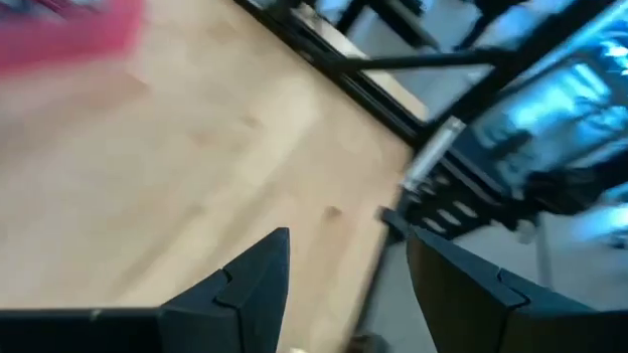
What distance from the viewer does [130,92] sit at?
402 mm

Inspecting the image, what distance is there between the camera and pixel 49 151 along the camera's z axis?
0.32 m

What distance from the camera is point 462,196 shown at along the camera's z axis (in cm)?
67.4

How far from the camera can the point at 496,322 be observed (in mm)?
60

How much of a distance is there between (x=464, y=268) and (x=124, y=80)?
1.478ft

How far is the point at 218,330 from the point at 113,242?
315mm

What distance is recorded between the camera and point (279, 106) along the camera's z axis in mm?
525

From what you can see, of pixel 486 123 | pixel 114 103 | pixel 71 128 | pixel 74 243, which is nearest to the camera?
pixel 74 243

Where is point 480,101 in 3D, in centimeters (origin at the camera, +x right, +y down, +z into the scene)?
(28.1, -12.8, 54.6)

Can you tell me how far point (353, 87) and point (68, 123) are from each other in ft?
1.50

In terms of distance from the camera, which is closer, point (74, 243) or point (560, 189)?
point (74, 243)

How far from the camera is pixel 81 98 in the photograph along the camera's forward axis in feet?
1.20

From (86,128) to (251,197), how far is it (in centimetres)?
19.4

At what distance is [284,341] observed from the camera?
34.1 cm

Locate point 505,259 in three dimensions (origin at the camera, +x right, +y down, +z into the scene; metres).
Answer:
(1.282, 0.558, 2.143)

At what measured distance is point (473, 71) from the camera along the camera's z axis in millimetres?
533

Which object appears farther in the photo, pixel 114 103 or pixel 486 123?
pixel 486 123

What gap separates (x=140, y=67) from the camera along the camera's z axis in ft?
1.40

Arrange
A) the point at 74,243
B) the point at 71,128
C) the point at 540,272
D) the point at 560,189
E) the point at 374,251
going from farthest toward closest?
the point at 540,272 > the point at 560,189 > the point at 374,251 > the point at 71,128 > the point at 74,243

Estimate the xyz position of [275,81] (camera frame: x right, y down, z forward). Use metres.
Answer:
(-0.065, -0.159, 0.551)

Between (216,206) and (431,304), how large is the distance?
1.078ft

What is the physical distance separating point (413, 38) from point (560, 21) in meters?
0.49

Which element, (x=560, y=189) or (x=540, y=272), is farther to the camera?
(x=540, y=272)
